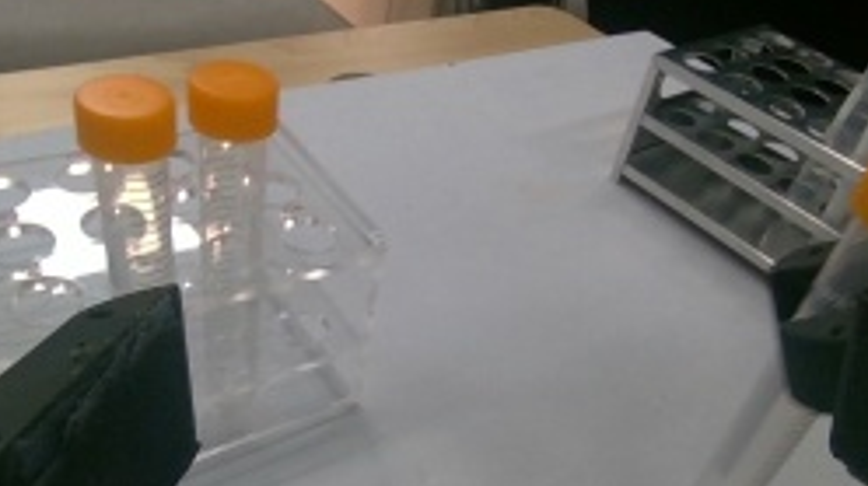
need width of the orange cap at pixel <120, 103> Around 2.0 cm.
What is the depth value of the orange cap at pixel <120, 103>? Around 15.9 cm.
